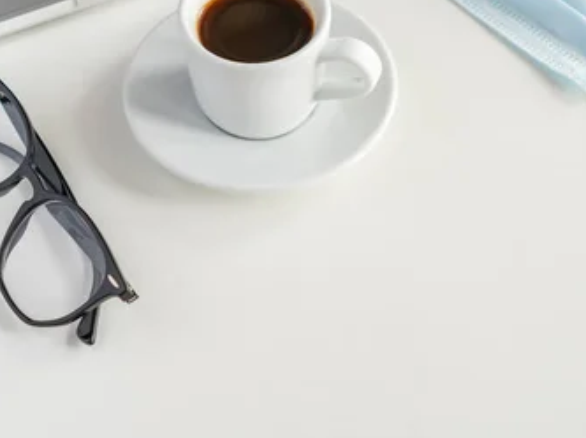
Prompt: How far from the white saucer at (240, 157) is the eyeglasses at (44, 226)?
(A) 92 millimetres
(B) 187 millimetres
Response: (A)

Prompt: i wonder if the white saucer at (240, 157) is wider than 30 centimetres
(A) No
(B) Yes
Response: (A)

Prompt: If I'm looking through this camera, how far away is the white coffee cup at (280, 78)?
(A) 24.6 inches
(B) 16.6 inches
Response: (A)

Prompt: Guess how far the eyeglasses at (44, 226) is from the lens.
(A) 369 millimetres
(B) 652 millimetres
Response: (B)

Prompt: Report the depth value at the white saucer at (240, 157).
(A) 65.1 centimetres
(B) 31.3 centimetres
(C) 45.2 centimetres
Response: (A)

